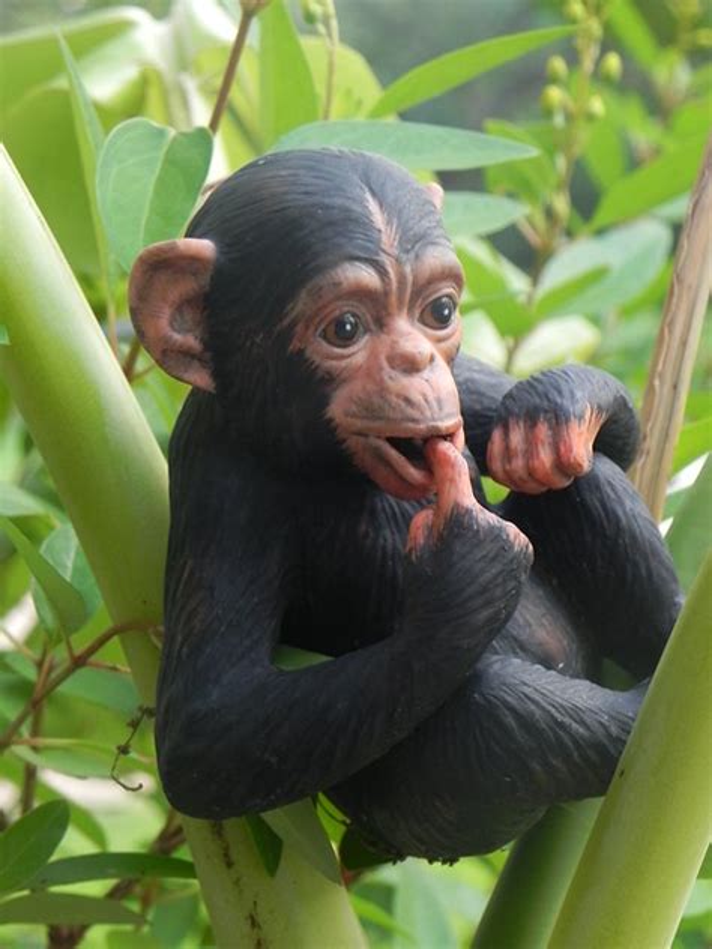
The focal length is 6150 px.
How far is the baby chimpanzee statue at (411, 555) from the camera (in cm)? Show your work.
Endpoints: (394, 162), (394, 859)
Physical size ≈ 17.4 cm
Size in the image = 859 - 162 = 697 px
Distance = focal length * physical size / size in the image = 6150 * 17.4 / 697 = 153.5 cm
